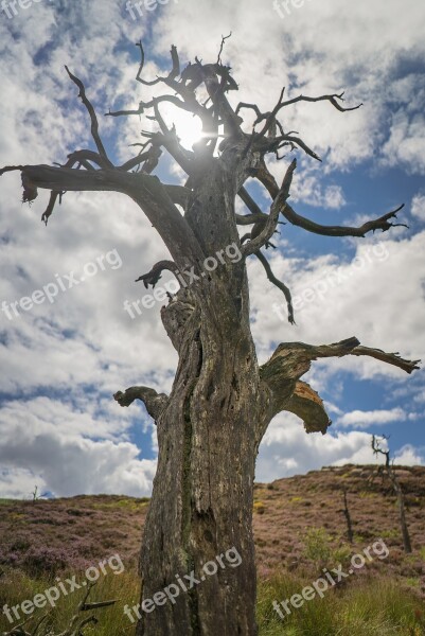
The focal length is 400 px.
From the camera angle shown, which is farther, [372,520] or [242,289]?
[372,520]

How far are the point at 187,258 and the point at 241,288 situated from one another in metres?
0.67

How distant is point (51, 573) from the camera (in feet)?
33.4

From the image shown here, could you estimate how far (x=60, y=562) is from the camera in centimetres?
1213

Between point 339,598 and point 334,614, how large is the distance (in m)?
3.07

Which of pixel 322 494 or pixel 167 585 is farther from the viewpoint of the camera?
pixel 322 494

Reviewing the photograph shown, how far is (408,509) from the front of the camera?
28719 millimetres

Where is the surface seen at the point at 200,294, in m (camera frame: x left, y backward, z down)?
(0.12, -3.97, -0.24)

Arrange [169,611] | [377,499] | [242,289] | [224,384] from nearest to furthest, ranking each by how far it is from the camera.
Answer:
[169,611]
[224,384]
[242,289]
[377,499]

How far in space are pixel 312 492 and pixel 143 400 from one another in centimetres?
3593

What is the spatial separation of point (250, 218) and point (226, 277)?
8.59 feet

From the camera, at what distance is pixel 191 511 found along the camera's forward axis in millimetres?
2684

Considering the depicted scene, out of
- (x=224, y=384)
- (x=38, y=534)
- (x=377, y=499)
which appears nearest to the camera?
(x=224, y=384)

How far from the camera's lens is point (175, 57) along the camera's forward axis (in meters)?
6.92

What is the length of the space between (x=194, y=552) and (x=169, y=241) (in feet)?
9.82

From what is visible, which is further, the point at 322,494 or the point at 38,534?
the point at 322,494

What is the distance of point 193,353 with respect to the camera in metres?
3.69

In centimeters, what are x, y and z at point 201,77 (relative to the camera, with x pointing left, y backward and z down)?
(19, -712, -428)

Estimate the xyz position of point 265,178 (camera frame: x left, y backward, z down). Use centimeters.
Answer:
(-90, -681, -238)

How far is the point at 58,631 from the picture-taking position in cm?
482

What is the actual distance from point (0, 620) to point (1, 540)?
33.5 feet

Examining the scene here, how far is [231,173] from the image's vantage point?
545 cm

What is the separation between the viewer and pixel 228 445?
3.10 metres
